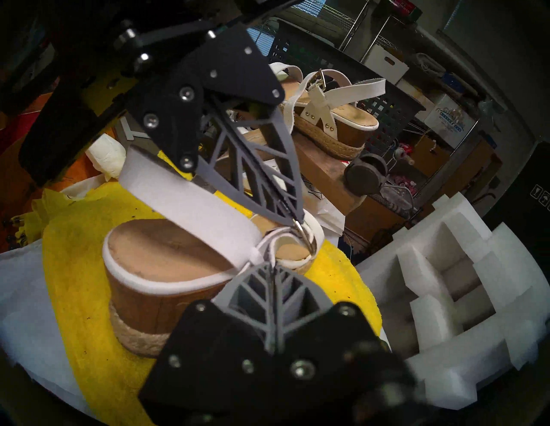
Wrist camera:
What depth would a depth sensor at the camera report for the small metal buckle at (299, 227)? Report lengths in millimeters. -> 140
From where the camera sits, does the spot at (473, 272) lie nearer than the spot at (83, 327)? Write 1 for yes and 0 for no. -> 0
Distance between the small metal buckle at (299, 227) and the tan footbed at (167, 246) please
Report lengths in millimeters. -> 81
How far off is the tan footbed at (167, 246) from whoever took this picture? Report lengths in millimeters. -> 99
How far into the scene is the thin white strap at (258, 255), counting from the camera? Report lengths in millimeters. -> 112
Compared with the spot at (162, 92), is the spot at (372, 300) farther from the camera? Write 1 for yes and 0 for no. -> 1
